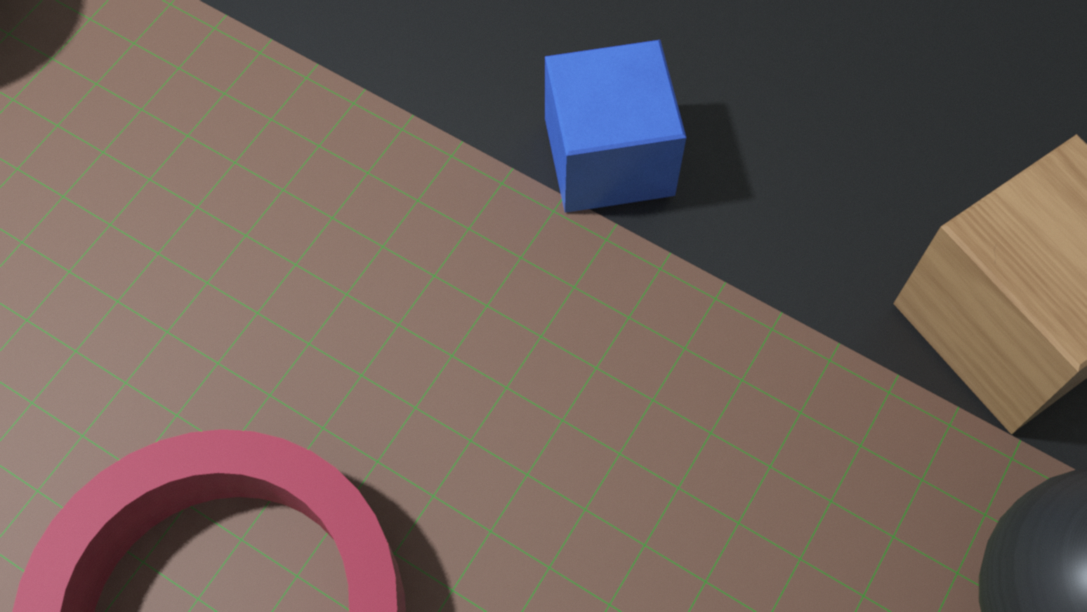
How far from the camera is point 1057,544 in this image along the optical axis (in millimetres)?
295

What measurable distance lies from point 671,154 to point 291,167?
12.7cm

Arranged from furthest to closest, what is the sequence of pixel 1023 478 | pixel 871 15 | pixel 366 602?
pixel 871 15, pixel 1023 478, pixel 366 602

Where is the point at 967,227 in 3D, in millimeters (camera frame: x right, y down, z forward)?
(117, -21, 336)

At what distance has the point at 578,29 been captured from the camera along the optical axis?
1.412 feet

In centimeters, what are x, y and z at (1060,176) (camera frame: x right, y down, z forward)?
(14.5, -3.6, 34.3)

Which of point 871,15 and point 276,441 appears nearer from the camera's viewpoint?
point 276,441

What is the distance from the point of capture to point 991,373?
35.6 cm

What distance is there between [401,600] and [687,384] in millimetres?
108

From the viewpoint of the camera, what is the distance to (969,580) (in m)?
0.348

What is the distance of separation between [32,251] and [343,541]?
0.151m

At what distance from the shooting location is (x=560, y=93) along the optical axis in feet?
1.226

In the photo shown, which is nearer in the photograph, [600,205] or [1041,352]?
[1041,352]

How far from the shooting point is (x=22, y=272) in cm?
38.9

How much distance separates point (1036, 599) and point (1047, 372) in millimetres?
67

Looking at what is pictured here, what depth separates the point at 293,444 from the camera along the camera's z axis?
0.340 m

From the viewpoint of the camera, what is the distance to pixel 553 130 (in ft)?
1.285

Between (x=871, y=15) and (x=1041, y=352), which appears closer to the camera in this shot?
(x=1041, y=352)

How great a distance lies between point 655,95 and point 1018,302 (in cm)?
12.2

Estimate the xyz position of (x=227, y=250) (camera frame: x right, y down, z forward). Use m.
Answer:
(-0.102, -0.018, 0.393)

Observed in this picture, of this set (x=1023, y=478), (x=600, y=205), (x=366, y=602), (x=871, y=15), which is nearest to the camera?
(x=366, y=602)

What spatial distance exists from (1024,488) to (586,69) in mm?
181

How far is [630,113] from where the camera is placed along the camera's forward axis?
0.371m
